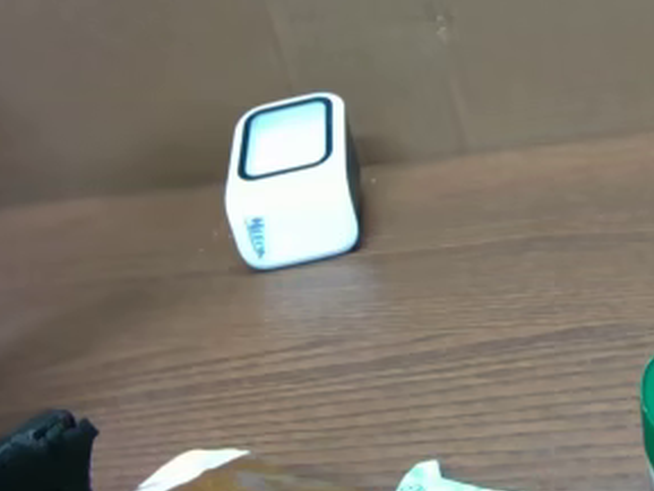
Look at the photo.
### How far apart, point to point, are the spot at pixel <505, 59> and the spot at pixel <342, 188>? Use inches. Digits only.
7.3

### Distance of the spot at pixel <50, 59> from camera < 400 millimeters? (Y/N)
N

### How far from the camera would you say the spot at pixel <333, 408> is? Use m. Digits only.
0.401

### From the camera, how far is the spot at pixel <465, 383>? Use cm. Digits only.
38.3

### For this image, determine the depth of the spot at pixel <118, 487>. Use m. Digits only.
0.404

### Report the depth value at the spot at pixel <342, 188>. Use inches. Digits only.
20.6

